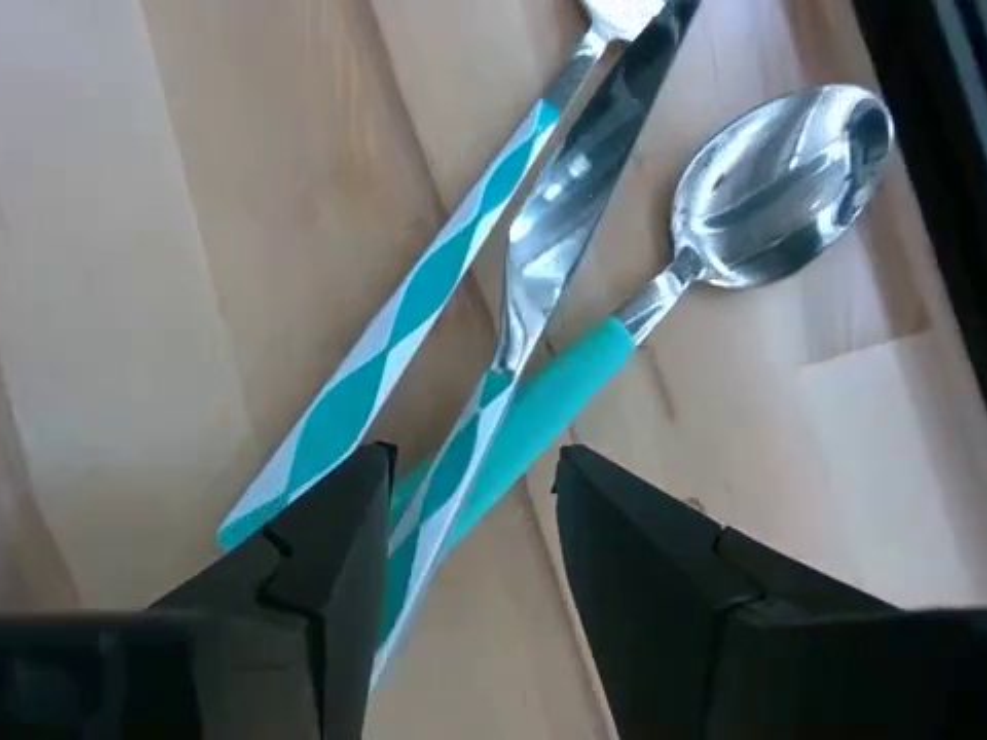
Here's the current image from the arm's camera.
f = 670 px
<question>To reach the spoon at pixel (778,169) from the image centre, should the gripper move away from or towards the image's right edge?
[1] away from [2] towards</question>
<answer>[2]</answer>
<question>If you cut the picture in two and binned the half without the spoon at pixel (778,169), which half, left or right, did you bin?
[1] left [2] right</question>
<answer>[1]</answer>
